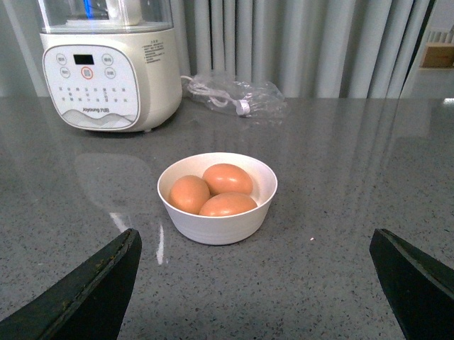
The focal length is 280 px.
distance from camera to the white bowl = 0.242 m
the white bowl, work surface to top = 0.046 m
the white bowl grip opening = 0.106 m
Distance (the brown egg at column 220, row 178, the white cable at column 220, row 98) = 0.348 m
